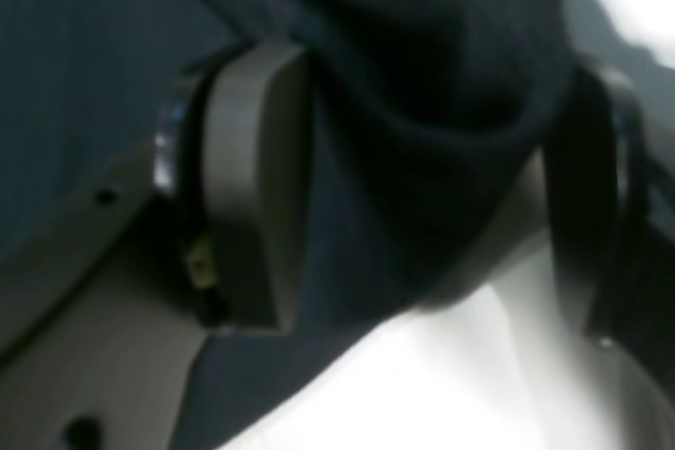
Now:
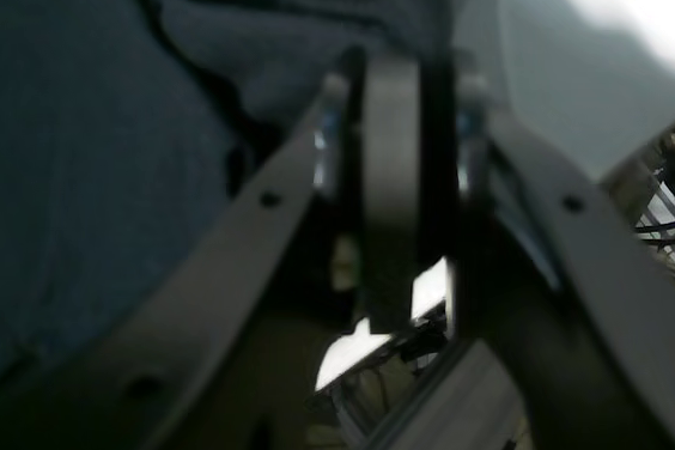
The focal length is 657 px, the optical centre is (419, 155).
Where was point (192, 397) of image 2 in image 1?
on the gripper
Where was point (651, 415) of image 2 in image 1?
on the gripper
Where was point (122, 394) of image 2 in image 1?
on the gripper
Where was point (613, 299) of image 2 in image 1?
on the gripper
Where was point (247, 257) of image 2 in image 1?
on the gripper
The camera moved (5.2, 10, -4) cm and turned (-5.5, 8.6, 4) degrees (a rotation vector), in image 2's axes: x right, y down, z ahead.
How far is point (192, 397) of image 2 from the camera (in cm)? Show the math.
Same point in image 1: it moves with the camera, so can't triangulate
Depth by eye: about 5.5 cm
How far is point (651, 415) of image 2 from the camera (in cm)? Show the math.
Same point in image 1: it moves with the camera, so can't triangulate
Depth by eye: about 5.4 cm
